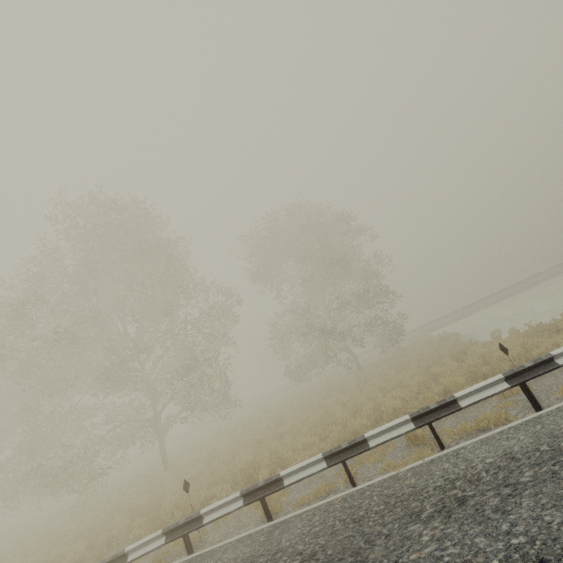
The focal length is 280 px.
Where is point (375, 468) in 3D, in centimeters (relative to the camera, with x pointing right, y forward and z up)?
(215, 646, -429)

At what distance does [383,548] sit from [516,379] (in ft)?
13.6

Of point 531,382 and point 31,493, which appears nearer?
point 531,382

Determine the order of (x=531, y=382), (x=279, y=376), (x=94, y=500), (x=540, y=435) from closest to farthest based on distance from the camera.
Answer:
(x=540, y=435), (x=531, y=382), (x=94, y=500), (x=279, y=376)

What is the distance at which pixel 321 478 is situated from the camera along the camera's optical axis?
23.8 ft

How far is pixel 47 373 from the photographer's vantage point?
16453 mm

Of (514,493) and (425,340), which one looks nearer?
(514,493)

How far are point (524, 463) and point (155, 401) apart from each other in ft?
64.6

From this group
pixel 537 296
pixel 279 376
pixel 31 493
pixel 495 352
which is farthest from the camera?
pixel 279 376

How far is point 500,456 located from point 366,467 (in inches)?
123

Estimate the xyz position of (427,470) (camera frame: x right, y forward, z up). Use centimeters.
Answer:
(264, 507, -340)

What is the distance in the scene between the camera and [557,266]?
3409 centimetres

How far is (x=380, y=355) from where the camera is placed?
92.0 ft

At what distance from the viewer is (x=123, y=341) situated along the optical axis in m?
16.8

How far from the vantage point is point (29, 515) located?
26.5 metres

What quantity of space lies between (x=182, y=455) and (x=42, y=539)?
29.0ft

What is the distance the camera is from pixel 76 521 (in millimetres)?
15367

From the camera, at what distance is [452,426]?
6.79m

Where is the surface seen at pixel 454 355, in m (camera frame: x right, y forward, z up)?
(7.47, 12.17, -3.21)

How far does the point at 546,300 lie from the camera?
20.9m

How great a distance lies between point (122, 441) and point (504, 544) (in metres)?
21.1

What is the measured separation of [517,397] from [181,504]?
9.66 metres

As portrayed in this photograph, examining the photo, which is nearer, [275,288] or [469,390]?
[469,390]
